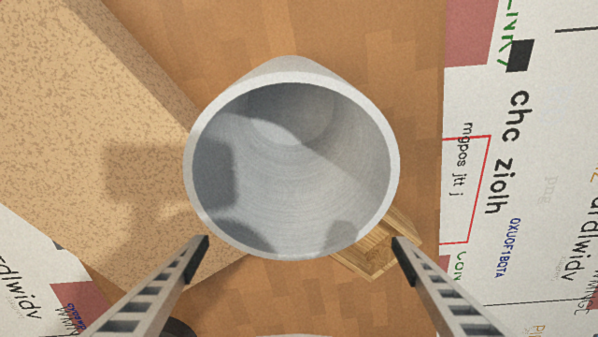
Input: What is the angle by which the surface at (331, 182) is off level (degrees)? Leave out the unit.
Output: 82
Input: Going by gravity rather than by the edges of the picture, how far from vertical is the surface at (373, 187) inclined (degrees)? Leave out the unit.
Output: 6
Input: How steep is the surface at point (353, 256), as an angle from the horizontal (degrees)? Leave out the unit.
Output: 90
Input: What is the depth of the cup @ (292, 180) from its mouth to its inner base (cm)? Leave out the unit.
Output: 10.0
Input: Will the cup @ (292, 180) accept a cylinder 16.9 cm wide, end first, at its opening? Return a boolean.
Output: False
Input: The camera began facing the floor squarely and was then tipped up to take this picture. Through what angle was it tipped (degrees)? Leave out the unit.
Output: 29
